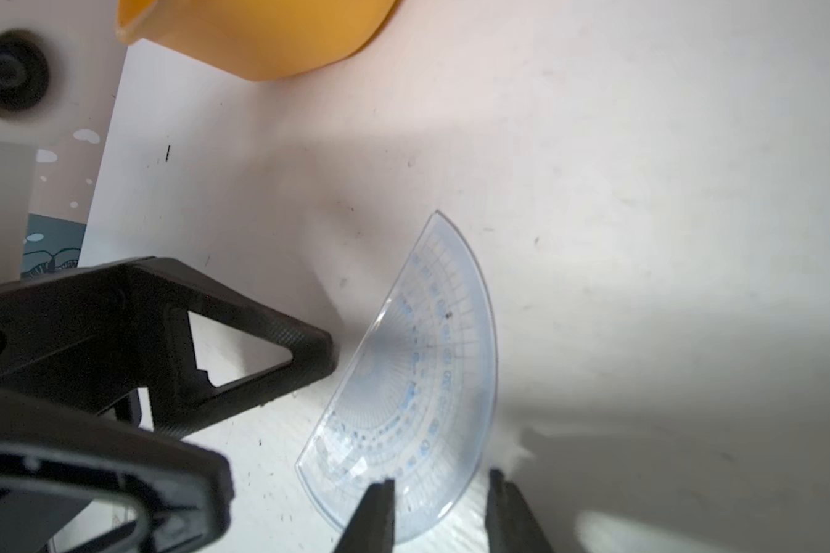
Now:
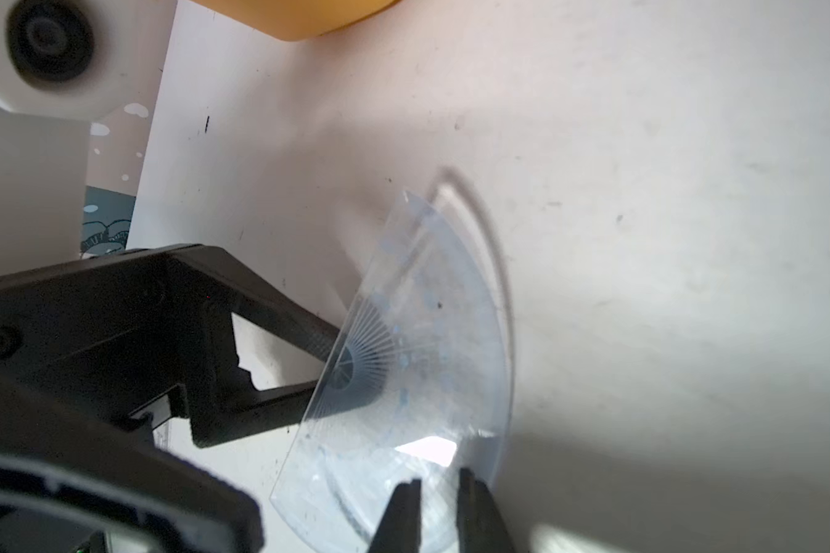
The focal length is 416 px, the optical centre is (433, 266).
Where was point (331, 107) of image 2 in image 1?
[297, 139]
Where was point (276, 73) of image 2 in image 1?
[240, 105]
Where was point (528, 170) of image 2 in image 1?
[471, 195]
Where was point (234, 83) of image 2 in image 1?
[196, 114]
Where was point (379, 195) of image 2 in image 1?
[345, 218]
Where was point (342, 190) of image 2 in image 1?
[310, 214]
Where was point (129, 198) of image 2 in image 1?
[79, 225]
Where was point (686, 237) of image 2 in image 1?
[589, 245]
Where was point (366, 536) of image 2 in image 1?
[340, 524]
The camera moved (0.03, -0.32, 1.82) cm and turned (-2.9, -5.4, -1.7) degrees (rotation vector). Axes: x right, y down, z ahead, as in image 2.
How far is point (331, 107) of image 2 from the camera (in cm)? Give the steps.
In image 1: (297, 139)
Lens distortion: small, but non-square pixels can throw off triangulation
Depth by eye ≈ 16.9 cm
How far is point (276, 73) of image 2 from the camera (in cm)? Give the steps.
In image 1: (240, 105)
Lens distortion: small, but non-square pixels can throw off triangulation
Depth by eye ≈ 22.2 cm
